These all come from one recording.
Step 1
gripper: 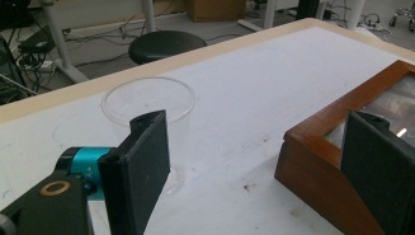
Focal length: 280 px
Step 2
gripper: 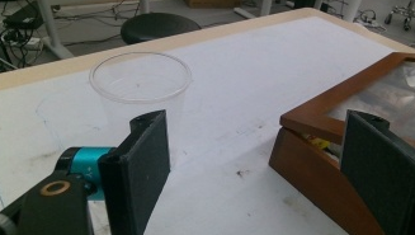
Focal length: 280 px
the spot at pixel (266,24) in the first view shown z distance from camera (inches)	94.8
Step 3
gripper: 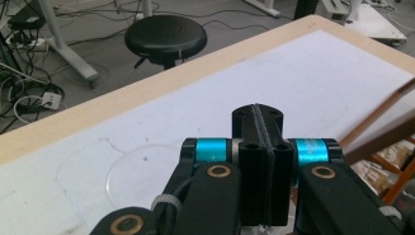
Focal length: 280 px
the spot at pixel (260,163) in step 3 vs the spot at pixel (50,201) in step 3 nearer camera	spot at pixel (260,163) in step 3
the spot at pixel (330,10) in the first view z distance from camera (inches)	112.3
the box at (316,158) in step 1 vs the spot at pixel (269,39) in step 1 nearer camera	box at (316,158) in step 1
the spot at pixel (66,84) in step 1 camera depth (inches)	65.8
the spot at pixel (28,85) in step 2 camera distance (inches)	13.4
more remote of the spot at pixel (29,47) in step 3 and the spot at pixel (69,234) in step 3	spot at pixel (29,47) in step 3
